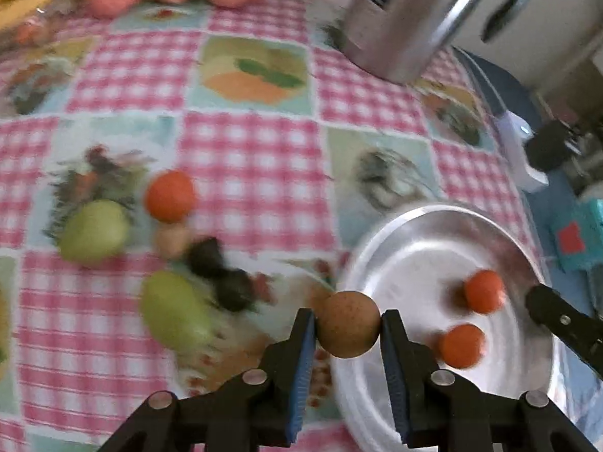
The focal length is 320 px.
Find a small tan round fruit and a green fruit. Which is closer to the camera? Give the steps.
Small tan round fruit: at (348, 321), depth ~ 11.1 cm
Green fruit: at (95, 233), depth ~ 14.1 cm
Compare the depths: 11.1 < 14.1
Answer: small tan round fruit
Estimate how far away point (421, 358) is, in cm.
8.6
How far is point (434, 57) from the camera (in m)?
0.33
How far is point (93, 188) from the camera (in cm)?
17.6
